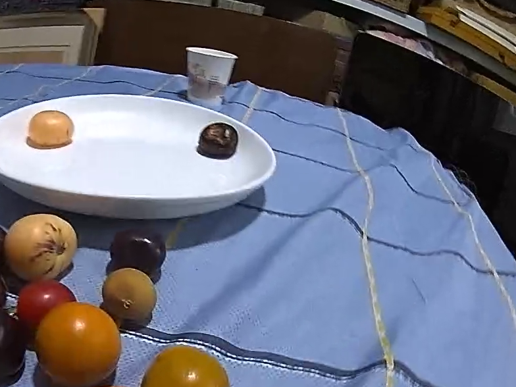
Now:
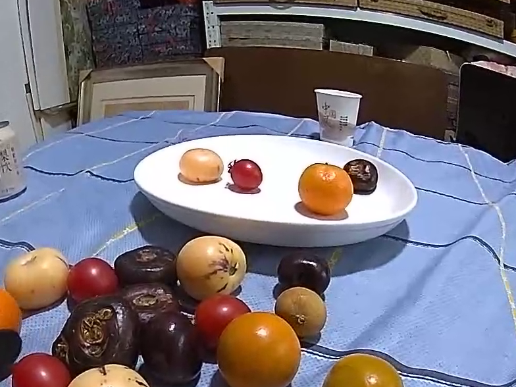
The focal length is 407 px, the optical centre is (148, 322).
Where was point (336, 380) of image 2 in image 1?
[154, 374]
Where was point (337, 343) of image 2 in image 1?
[168, 325]
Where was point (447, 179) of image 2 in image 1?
[318, 144]
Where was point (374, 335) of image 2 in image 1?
[209, 316]
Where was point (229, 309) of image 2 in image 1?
[51, 296]
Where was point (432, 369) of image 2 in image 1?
[271, 352]
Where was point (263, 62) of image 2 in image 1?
[145, 16]
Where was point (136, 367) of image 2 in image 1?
out of view
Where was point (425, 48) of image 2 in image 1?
[320, 13]
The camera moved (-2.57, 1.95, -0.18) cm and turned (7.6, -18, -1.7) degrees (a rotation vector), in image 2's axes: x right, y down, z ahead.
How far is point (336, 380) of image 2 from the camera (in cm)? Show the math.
Same point in image 1: (154, 374)
Lens distortion: too large to triangulate
Depth by eye ≈ 15.1 cm
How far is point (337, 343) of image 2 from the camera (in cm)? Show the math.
Same point in image 1: (168, 325)
Lens distortion: too large to triangulate
Depth by eye ≈ 20.4 cm
